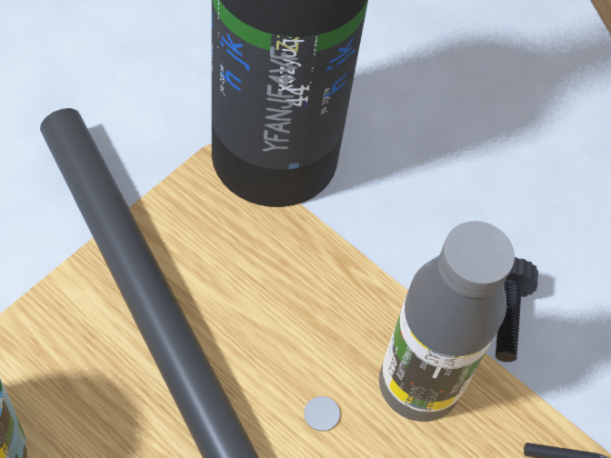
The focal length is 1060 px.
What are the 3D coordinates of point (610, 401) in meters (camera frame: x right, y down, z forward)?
(0.166, 0.094, 0.570)

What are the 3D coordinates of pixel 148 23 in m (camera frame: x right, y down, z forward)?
(-0.100, -0.132, 0.677)

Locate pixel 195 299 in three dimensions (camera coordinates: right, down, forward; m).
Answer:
(-0.060, 0.039, 0.580)

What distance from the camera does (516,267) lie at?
573 mm

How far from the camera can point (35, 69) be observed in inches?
25.65

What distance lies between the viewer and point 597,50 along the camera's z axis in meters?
0.696

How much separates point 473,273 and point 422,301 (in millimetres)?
38

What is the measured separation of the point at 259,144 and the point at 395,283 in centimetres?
11.2

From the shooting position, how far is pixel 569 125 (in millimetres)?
662

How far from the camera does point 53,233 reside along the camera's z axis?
59.5 centimetres

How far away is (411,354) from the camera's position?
0.497 metres

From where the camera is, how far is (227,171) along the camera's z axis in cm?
60.3

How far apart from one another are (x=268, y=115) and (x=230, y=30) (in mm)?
56

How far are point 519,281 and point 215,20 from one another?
21.7cm

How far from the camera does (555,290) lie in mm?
602

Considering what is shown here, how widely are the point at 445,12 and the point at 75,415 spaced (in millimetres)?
357

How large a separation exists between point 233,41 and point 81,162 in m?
0.135

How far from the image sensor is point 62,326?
0.566 metres
